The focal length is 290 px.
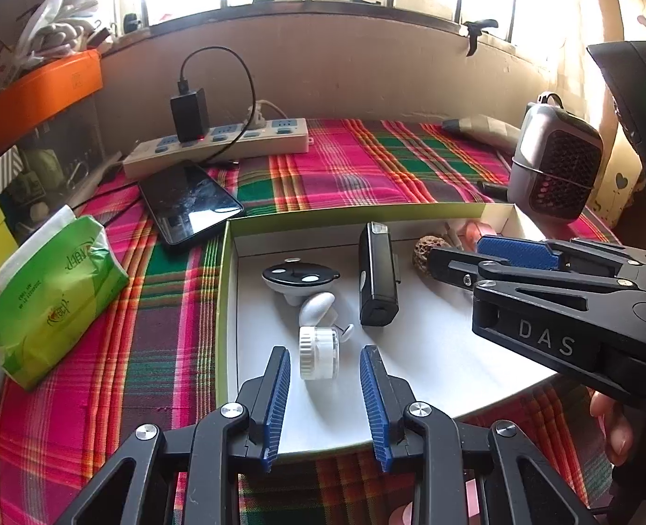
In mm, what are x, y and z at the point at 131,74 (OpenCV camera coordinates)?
(-326, -330, 335)

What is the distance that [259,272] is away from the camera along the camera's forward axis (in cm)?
19.9

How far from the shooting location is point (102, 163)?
380 millimetres

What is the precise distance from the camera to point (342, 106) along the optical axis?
471 millimetres

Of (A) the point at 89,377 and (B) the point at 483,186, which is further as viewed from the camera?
(B) the point at 483,186

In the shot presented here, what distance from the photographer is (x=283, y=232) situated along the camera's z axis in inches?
7.89

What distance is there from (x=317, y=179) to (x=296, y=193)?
0.095 ft

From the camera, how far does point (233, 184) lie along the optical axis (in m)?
0.292

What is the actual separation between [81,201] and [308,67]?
1.352 ft

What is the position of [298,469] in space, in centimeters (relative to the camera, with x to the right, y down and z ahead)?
(-1.2, 9.8, 11.2)

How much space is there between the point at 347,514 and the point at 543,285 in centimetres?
13.1

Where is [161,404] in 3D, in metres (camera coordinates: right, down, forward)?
(-0.092, 0.079, 0.131)

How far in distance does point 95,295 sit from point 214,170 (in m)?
0.214

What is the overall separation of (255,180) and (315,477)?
0.885 feet

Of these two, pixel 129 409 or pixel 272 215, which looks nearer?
pixel 129 409

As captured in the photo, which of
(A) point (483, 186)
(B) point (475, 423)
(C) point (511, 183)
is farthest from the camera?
(A) point (483, 186)

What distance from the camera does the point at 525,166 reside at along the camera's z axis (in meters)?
0.232

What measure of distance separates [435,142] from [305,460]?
45.0 cm

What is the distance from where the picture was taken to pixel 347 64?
1.367 ft

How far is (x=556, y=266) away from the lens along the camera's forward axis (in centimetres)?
12.1

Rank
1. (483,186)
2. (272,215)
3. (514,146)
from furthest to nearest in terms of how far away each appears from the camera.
(514,146), (483,186), (272,215)

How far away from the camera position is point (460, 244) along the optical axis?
20.5cm

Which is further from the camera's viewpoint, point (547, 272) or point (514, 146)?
point (514, 146)
